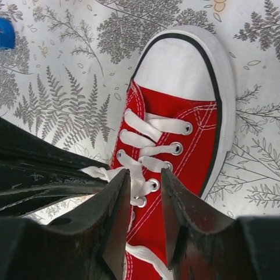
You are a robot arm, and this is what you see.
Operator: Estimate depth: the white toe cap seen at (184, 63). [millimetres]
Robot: 173 millimetres.
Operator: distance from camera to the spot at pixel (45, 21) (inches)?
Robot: 11.7 inches.
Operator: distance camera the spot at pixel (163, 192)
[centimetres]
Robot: 13.3 centimetres.
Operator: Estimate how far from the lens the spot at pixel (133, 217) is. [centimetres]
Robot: 18.6 centimetres.
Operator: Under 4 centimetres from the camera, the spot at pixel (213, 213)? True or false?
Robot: False.
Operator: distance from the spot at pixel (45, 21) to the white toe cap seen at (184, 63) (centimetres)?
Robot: 20.6 centimetres.
